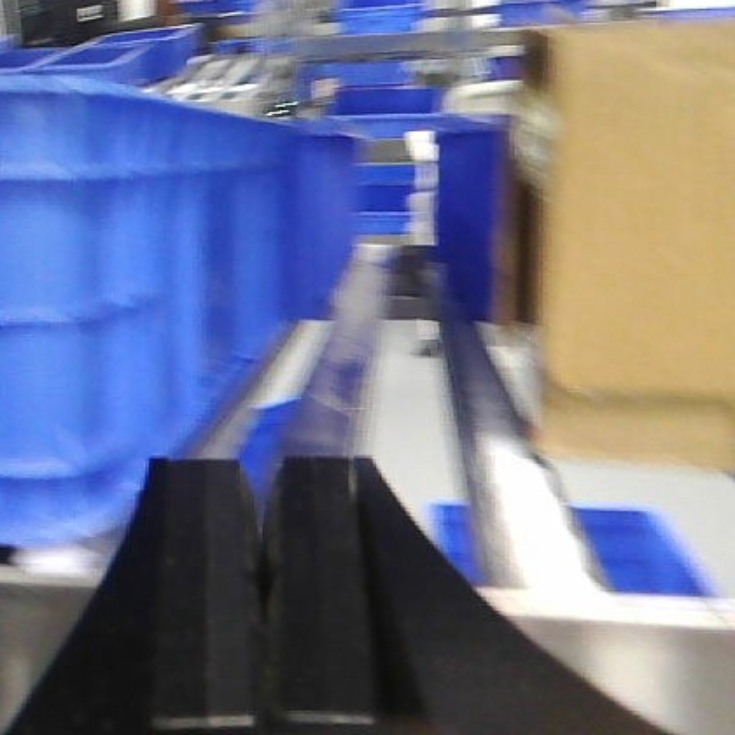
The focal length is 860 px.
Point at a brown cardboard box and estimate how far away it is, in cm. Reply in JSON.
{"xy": [669, 252], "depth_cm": 36.5}
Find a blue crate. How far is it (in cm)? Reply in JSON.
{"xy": [622, 550], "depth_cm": 105.6}
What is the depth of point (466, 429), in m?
0.470
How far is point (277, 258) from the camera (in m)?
0.675
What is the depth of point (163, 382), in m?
0.394
